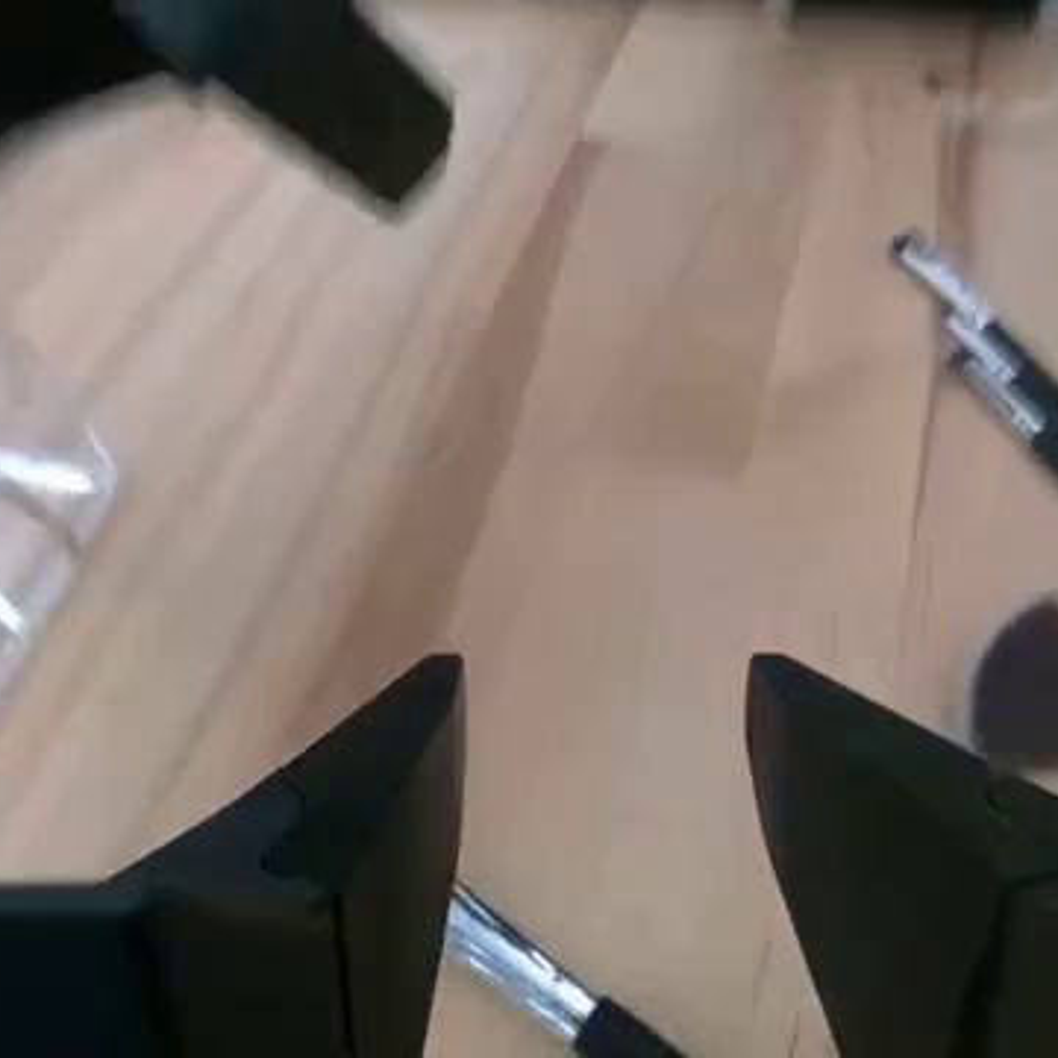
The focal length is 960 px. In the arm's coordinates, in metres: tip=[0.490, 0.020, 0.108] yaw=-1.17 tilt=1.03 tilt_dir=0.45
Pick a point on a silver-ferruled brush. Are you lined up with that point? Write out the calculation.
Silver-ferruled brush: at (533, 974)
Spot straight below the gripper: (626, 970)
Gap right in the picture: about -0.019 m
Gap up in the picture: about -0.001 m
Picture right, in the arm's axes = (cos(yaw), sin(yaw)) = (cos(-1.17), sin(-1.17)) = (0.390, -0.921)
Picture up, in the arm's axes = (-sin(yaw), cos(yaw)) = (0.921, 0.390)
Move = gap right * picture right + gap up * picture up = -0.019 * (0.390, -0.921) + (-0.001) * (0.921, 0.390) = (-0.008, 0.017) m
Goal = tip + move = (0.490, 0.020) + (-0.008, 0.017) = (0.482, 0.037) m
Length of the move = sqrt((-0.008)^2 + 0.017^2) = 0.019 m
Lined up (within 0.02 m)? 0.019 < 0.02, so yes
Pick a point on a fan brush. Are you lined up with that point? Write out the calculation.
Fan brush: at (1038, 686)
Spot straight below the gripper: (626, 970)
Gap right in the picture: about 0.099 m
Gap up in the picture: about 0.058 m
Picture right, in the arm's axes = (cos(yaw), sin(yaw)) = (cos(-1.17), sin(-1.17)) = (0.390, -0.921)
Picture up, in the arm's axes = (-sin(yaw), cos(yaw)) = (0.921, 0.390)
Move = gap right * picture right + gap up * picture up = 0.099 * (0.390, -0.921) + 0.058 * (0.921, 0.390) = (0.092, -0.069) m
Goal = tip + move = (0.490, 0.020) + (0.092, -0.069) = (0.582, -0.049) m
Length of the move = sqrt(0.092^2 + (-0.069)^2) = 0.115 m
Lined up (within 0.02 m)? 0.115 >= 0.02, so no
